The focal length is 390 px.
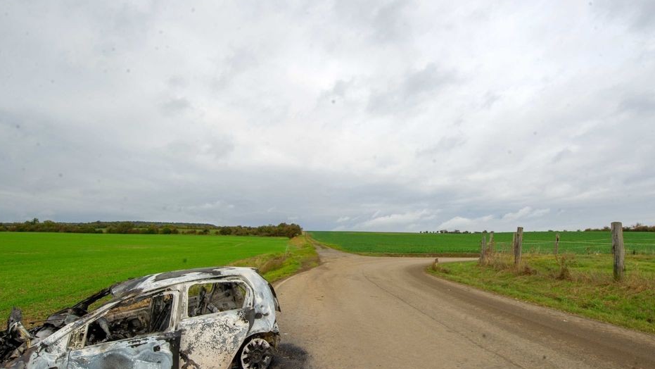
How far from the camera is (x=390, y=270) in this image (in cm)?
2278

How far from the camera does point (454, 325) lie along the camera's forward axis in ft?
29.9

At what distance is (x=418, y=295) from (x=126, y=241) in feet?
200

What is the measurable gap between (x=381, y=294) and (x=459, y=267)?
11.5m

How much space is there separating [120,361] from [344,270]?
18463 millimetres

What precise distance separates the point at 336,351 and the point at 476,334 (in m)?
3.24

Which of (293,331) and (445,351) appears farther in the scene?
(293,331)

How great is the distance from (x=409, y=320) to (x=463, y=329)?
1.32 metres

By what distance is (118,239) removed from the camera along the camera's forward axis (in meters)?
70.9

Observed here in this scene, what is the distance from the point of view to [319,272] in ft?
69.5

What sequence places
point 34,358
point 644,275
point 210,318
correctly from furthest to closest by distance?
point 644,275, point 210,318, point 34,358

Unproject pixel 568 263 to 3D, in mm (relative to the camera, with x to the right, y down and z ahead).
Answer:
(11213, 3751, 18284)

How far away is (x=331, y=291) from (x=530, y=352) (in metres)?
8.25

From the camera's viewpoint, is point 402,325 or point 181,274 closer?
point 181,274

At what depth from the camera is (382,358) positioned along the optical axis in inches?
262

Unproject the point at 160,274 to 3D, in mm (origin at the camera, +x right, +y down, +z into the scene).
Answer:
(-2711, 1482, 6104)

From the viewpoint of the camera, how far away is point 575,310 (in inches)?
423

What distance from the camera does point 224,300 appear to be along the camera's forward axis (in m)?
7.00

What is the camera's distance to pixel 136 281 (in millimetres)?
5945

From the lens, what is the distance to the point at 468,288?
52.0 feet

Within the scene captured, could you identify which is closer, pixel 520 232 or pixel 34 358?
pixel 34 358

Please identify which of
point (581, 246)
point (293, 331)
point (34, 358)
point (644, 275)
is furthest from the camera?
point (581, 246)

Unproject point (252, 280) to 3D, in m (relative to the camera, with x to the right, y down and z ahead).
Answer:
(-1.27, 1.63, 6.36)
